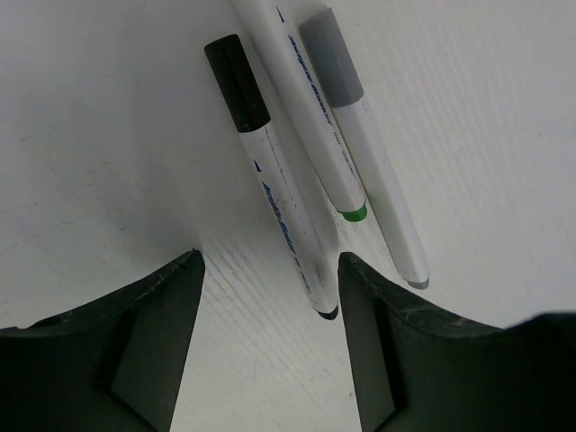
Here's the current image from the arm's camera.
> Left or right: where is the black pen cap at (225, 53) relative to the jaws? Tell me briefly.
Looks like left.
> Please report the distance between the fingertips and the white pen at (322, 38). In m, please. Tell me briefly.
0.09 m in a straight line.
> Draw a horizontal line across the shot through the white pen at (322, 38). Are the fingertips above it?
No.
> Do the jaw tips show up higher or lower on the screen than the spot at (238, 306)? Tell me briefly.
In the image, the jaw tips appear higher than the spot at (238, 306).
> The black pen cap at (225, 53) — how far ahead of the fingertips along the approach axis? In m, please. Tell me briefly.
Roughly 0.03 m ahead of the tips.
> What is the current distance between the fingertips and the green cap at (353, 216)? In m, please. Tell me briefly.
0.04 m from the fingertips.
